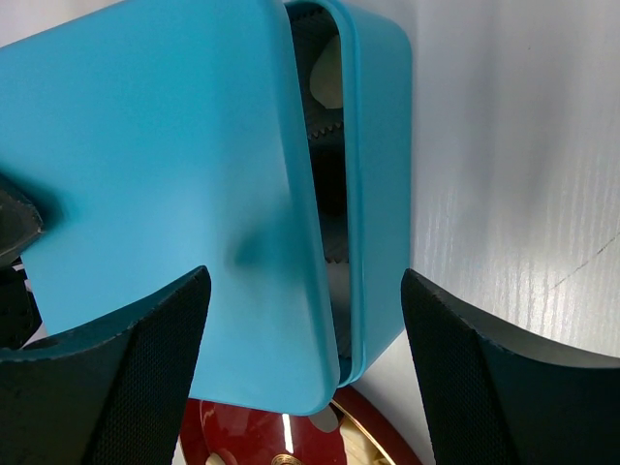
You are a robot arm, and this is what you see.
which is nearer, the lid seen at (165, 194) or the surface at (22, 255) lid seen at (165, 194)
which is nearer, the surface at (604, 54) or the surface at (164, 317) surface at (164, 317)
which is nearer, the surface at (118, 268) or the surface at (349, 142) surface at (349, 142)
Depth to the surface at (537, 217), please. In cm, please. 17.1
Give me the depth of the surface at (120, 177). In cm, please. 16.8
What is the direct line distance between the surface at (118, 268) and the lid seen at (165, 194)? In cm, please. 5.4
